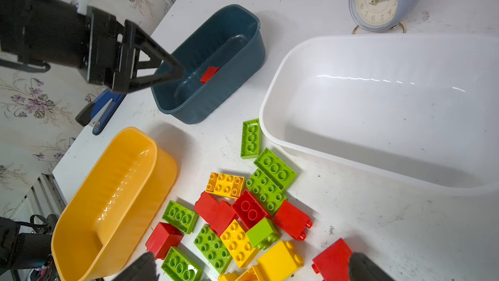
1. Asked to hand over the left-hand one of the two as seen in the picture, which would you give, the green lego near (208,242) or the red lego near (330,264)?
the green lego
2. If I put my fingers on the left side of the green lego near (208,242), from the camera's view, are they between the green lego near (208,242) and the red lego near (330,264)?
no
